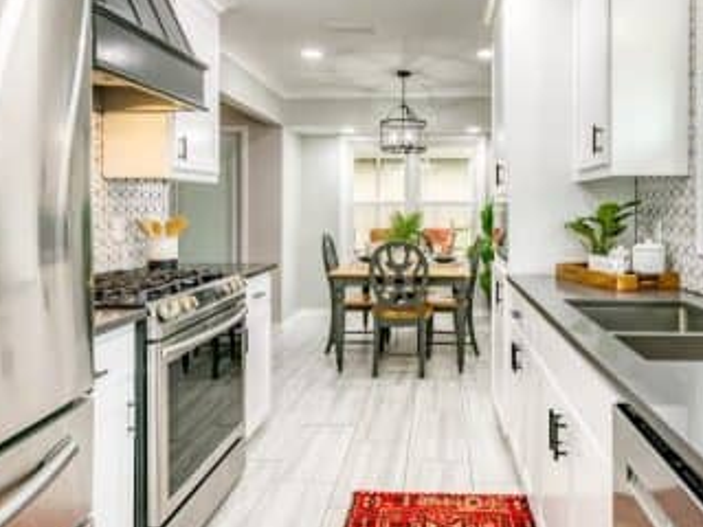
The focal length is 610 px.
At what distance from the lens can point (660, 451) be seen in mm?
958

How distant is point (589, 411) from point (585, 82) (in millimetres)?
1945

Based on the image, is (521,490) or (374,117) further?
(374,117)

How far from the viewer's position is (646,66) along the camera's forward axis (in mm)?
2353

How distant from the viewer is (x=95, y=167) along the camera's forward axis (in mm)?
2941

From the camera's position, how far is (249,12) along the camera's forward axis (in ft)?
13.1

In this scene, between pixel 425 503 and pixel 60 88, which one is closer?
pixel 60 88

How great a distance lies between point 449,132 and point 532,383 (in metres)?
5.02

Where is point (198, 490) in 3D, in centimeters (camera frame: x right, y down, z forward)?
(-55, 84, 246)

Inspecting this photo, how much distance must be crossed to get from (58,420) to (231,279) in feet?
5.34

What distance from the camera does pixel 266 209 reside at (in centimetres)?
689

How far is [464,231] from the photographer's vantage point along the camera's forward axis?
7.19 m

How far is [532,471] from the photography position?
2.34 meters

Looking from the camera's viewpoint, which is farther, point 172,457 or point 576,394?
point 172,457

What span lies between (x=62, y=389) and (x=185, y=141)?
2.24m

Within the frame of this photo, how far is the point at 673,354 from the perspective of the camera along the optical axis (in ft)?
5.52

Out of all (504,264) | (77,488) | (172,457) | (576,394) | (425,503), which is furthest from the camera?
(504,264)

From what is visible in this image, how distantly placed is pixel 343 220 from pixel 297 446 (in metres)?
4.27

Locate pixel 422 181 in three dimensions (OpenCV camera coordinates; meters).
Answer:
(0.89, -1.00, 7.28)

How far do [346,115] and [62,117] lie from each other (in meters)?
6.10

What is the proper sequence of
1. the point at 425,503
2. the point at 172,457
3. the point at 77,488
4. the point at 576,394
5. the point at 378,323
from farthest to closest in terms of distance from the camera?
1. the point at 378,323
2. the point at 425,503
3. the point at 172,457
4. the point at 576,394
5. the point at 77,488

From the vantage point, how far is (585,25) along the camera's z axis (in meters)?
2.77

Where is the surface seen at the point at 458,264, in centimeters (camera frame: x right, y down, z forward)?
(98, 0, 545)
